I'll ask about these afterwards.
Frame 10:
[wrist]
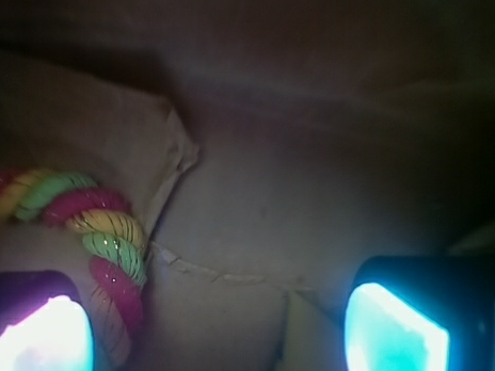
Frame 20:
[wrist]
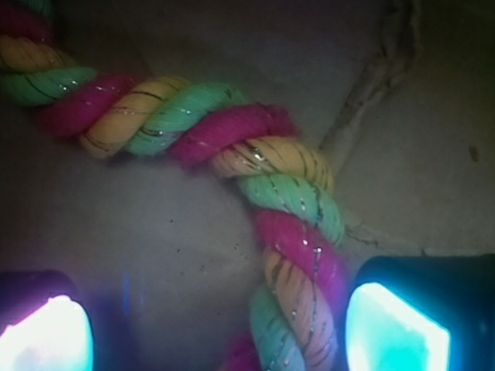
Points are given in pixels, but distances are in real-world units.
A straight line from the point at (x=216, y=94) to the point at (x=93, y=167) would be 4 centimetres long.
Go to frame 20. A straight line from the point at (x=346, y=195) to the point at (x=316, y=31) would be 5 centimetres long.
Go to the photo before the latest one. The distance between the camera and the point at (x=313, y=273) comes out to 14 centimetres.
